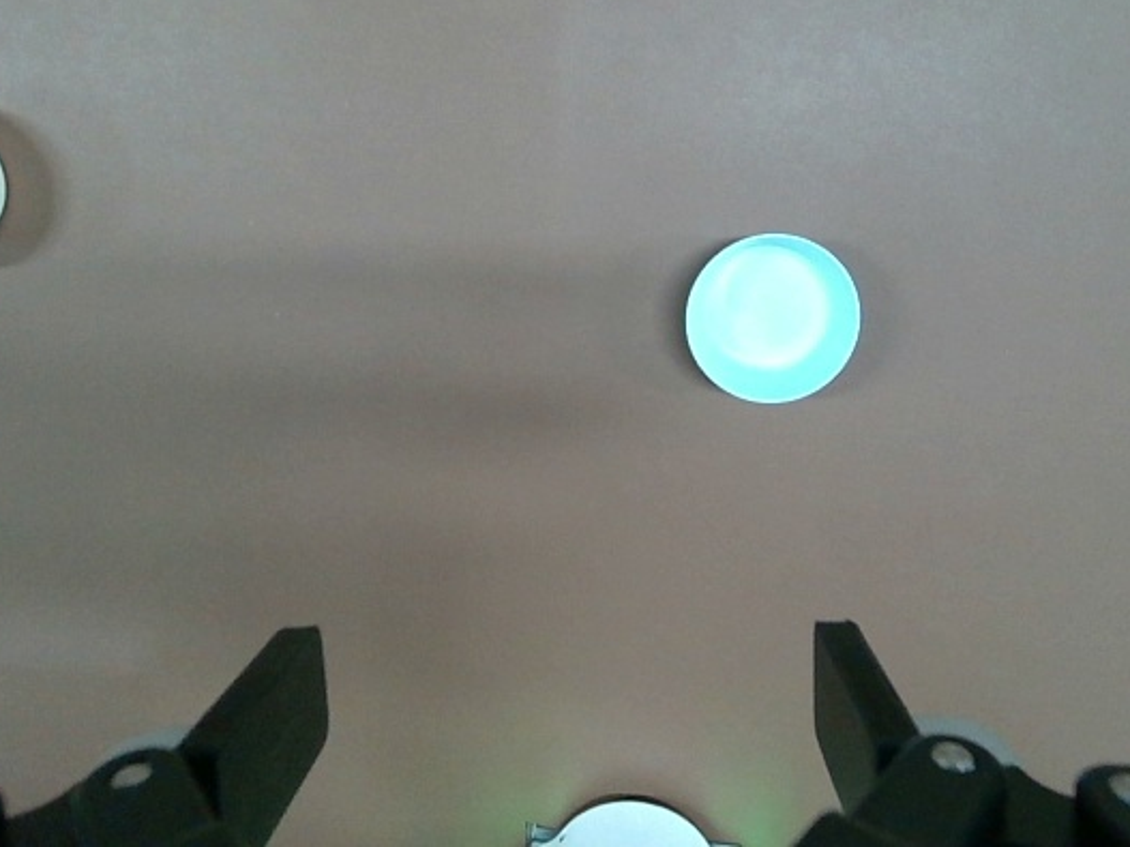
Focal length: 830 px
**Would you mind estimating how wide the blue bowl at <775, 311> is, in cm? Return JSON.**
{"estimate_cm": 12.2}

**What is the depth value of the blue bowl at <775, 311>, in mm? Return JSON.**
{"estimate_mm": 610}

